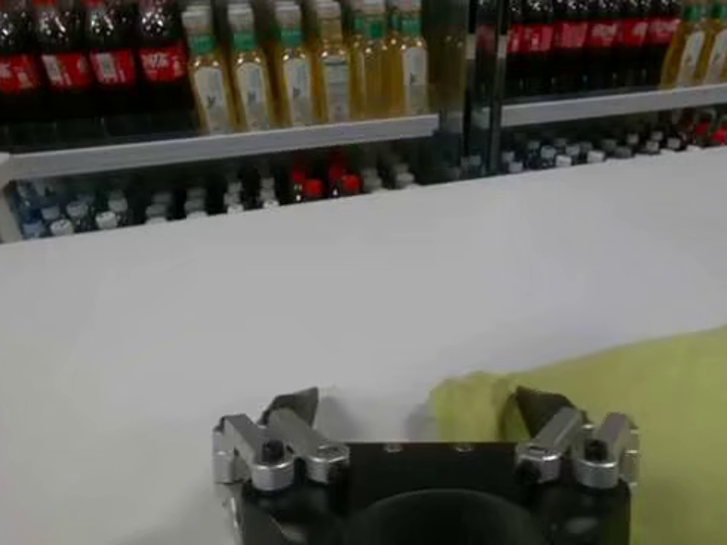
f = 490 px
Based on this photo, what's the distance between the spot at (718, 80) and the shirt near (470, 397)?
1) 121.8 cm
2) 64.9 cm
1

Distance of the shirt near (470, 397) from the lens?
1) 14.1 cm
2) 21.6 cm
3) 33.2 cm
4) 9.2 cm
2

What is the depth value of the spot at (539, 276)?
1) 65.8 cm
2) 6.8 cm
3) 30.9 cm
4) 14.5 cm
3

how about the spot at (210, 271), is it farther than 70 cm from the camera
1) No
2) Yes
1

